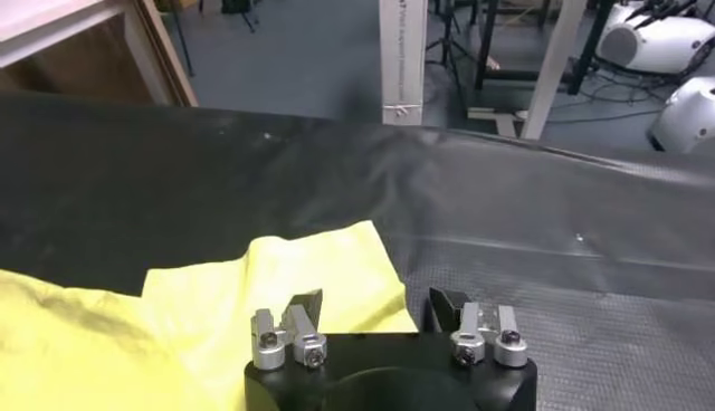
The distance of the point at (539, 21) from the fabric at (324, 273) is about 312.4 centimetres.
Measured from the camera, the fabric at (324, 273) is 25.1 centimetres away.
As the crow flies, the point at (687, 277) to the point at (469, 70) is 213.2 centimetres.
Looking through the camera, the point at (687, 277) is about 23.7 centimetres away.
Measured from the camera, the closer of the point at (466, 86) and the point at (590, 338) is the point at (590, 338).
